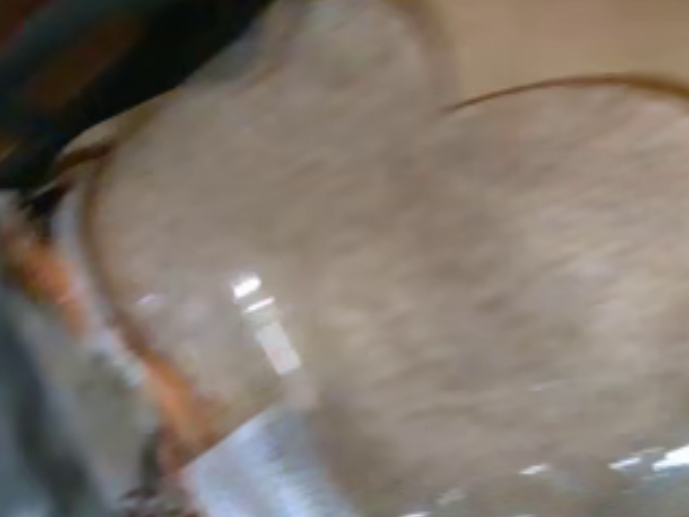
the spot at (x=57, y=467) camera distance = 222 millimeters.
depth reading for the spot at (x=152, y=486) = 214 millimeters.
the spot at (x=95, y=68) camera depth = 196 millimeters.
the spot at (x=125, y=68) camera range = 200 millimeters.
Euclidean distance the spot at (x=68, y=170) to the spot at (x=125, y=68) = 27 millimeters.
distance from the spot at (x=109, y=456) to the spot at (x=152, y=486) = 13 millimeters.
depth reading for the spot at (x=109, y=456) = 218 millimeters.
